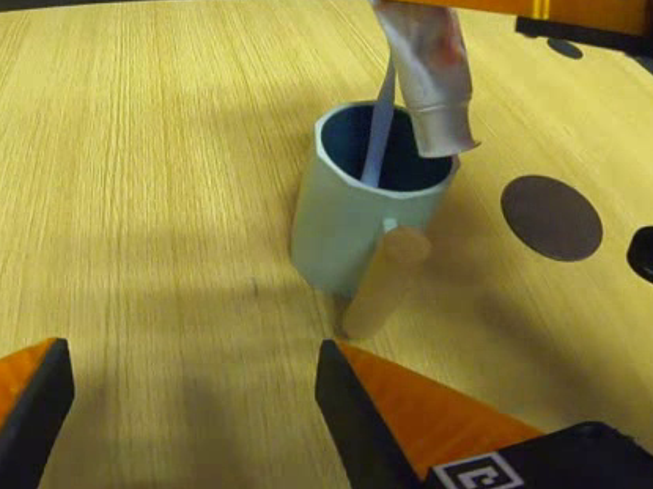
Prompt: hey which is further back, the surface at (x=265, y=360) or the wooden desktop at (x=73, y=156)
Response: the wooden desktop at (x=73, y=156)

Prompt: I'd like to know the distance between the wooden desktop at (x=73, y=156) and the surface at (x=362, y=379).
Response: about 31.0 centimetres

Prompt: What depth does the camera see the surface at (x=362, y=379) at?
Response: about 14.0 centimetres

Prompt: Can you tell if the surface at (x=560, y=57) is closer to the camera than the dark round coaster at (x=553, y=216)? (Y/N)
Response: N

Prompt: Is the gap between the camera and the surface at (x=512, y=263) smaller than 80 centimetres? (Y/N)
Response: Y

